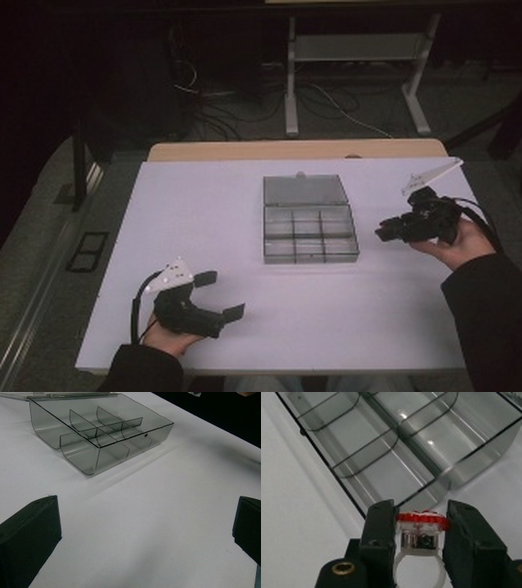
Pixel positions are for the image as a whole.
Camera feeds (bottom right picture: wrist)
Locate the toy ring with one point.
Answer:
(418, 546)

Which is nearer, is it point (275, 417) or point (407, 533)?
point (407, 533)

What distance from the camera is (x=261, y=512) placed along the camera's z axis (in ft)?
0.758

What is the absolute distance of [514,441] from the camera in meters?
0.226

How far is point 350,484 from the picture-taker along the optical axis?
23.0 centimetres

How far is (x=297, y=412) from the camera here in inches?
10.59

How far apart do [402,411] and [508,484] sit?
0.356 ft

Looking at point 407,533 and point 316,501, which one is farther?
point 316,501

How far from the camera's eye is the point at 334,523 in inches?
8.57

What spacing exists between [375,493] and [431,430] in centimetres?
7.1

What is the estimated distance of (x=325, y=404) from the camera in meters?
0.241

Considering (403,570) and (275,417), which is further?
(275,417)

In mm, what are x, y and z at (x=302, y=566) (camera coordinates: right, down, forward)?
(-66, 57, 207)

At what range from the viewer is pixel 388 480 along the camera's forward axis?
0.226 meters

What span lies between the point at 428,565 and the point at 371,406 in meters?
0.147

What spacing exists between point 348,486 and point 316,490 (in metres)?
0.027

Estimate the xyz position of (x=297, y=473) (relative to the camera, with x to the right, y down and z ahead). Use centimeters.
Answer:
(-8.0, -1.4, 24.2)

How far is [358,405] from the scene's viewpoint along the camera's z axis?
261 millimetres
